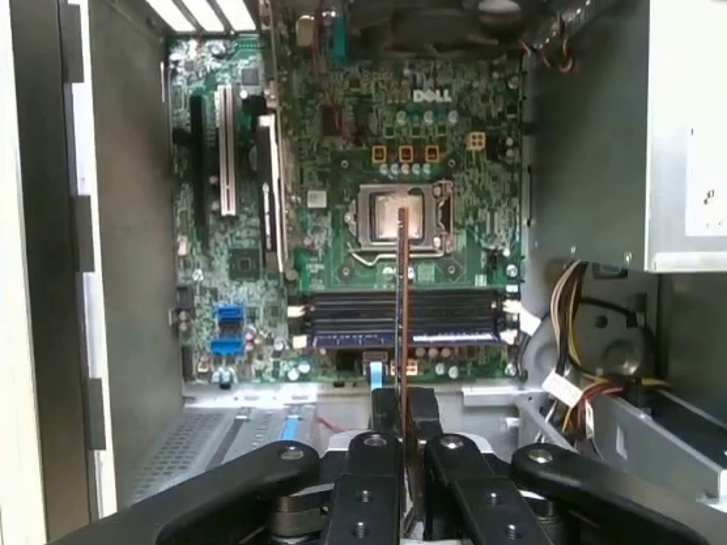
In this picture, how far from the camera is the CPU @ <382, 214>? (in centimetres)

Maybe 36.1 centimetres.

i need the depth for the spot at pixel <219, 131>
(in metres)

Depth: 0.345 metres.

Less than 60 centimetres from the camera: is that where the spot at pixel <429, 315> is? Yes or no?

yes

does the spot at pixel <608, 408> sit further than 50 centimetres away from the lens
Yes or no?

no

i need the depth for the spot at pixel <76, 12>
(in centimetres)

Roughly 20.4 centimetres.

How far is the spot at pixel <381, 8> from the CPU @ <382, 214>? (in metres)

Straight line: 0.151 metres.

